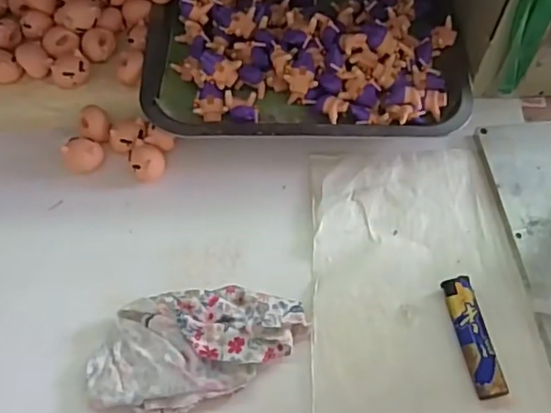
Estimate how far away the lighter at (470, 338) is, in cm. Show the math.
Edge pixels: (452, 278), (495, 398)
Actual span ≈ 8.5 cm
Apparent span = √((495 − 452)² + (398 − 278)²) = 127 px
Focal length ≈ 590 px
Distance from the camera = focal length × actual span / apparent span = 590 × 8.5 / 127 = 39.5 cm
